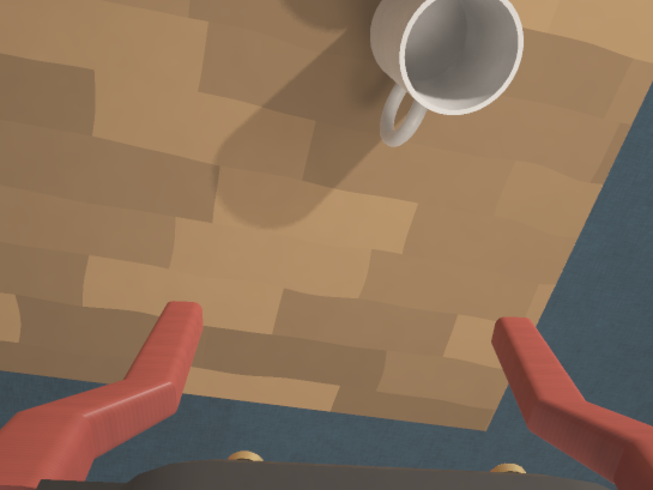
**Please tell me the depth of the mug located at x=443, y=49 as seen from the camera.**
approximately 16.8 inches

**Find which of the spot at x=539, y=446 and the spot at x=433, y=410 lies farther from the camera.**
the spot at x=539, y=446

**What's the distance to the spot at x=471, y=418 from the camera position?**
approximately 23.5 inches

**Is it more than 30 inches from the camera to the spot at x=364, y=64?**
nope

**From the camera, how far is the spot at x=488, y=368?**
approximately 22.4 inches

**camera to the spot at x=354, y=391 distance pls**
approximately 22.2 inches

